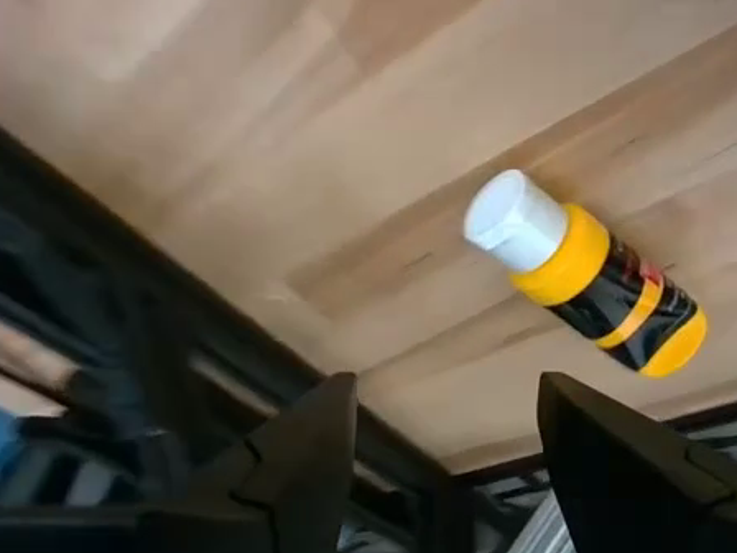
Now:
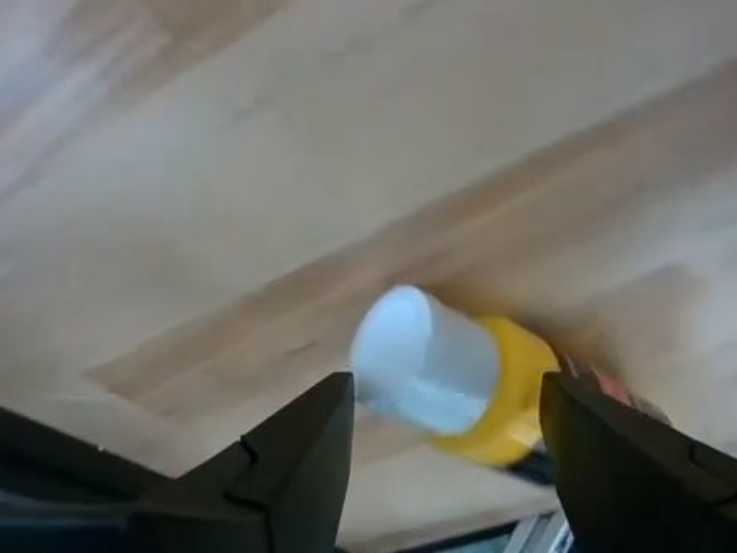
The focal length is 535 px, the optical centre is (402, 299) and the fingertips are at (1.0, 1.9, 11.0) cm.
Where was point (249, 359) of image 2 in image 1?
[386, 267]
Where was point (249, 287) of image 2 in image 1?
[390, 210]
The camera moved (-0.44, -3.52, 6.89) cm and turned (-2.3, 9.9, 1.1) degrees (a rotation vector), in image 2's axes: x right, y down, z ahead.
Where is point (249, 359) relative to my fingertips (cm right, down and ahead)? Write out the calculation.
Match in image 1: (386, 267)
Lens distortion: small
With the camera's turn undone = (386, 267) rotated by (2.3, -9.9, -1.1) degrees = (291, 246)
Shift in y = 246 - 359 = -113 px
Pixels from centre = 246 - 299 = -53 px
Depth = (focal length × move down - pixels from centre × move ahead) / shift = (535 × (-3.52) - (-53) × 6.89) / (-113) = (-1883.2 - (-365.17)) / (-113) = -1518.03 / (-113) = 13.4 cm
Right of the camera = (x - centre x) × depth / focal length = (249 - 402) × 13.4 / 535 = -3.8 cm
Down from the camera = (y - centre y) × depth / focal length = (359 - 299) × 13.4 / 535 = 1.5 cm
From the fingertips = (right, down, depth) - fingertips = (-3.8, 1.5, 13.4) - (1.0, 1.9, 11.0) = (-4.8, -0.4, 2.4) cm
Between the fingers? no
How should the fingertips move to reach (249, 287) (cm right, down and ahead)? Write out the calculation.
Match in image 1: (390, 210)
Lens distortion: small
With the camera's turn undone = (390, 210) rotated by (2.3, -9.9, -1.1) degrees = (294, 187)
Shift in y = 187 - 287 = -100 px
Pixels from centre = 187 - 299 = -112 px
Depth = (focal length × move down - pixels from centre × move ahead) / shift = (535 × (-3.52) - (-112) × 6.89) / (-100) = (-1883.2 - (-771.68)) / (-100) = -1111.52 / (-100) = 11.1 cm
Right of the camera = (x - centre x) × depth / focal length = (249 - 402) × 11.1 / 535 = -3.2 cm
Down from the camera = (y - centre y) × depth / focal length = (287 - 299) × 11.1 / 535 = -0.2 cm
From the fingertips = (right, down, depth) - fingertips = (-3.2, -0.2, 11.1) - (1.0, 1.9, 11.0) = (-4.2, -2.1, 0.1) cm
Between the fingers? no
